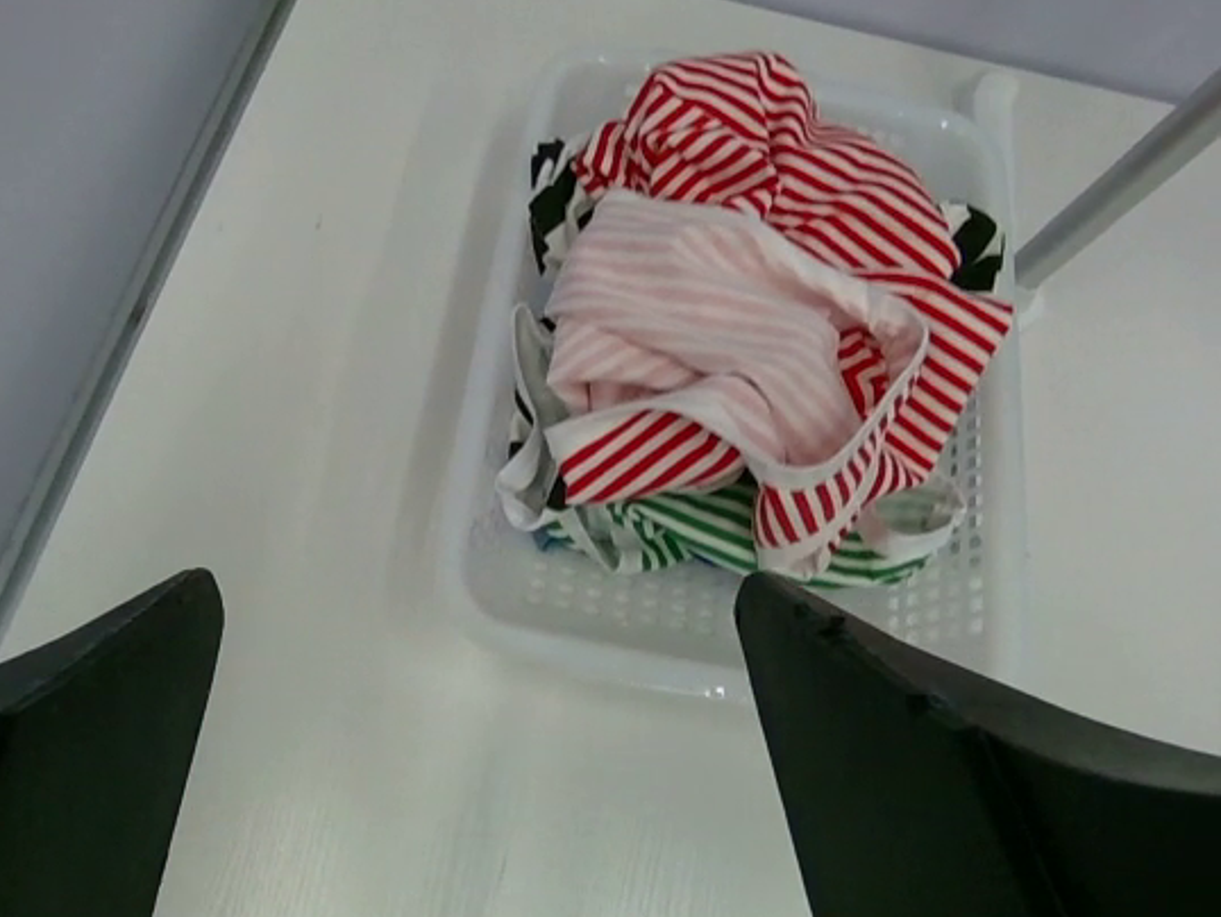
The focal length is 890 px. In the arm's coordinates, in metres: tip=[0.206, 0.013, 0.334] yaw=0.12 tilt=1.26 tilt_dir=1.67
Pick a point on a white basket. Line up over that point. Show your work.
White basket: pixel (659, 629)
Going straight down, the gripper lands at: (451, 765)
Gap right in the picture ≈ 0.111 m
Gap up in the picture ≈ 0.072 m
Picture right, in the arm's axes = (cos(yaw), sin(yaw)) = (cos(0.12), sin(0.12)) = (0.993, 0.120)
Picture up, in the arm's axes = (-sin(yaw), cos(yaw)) = (-0.120, 0.993)
Move = gap right × picture right + gap up × picture up = 0.111 × (0.993, 0.120) + 0.072 × (-0.120, 0.993) = (0.102, 0.085) m
New position = tip + move = (0.206, 0.013) + (0.102, 0.085) = (0.308, 0.098) m
Length of the move = √(0.102² + 0.085²) = 0.133 m
Lined up before moving (within 0.02 m)? 0.133 ≥ 0.02, so no
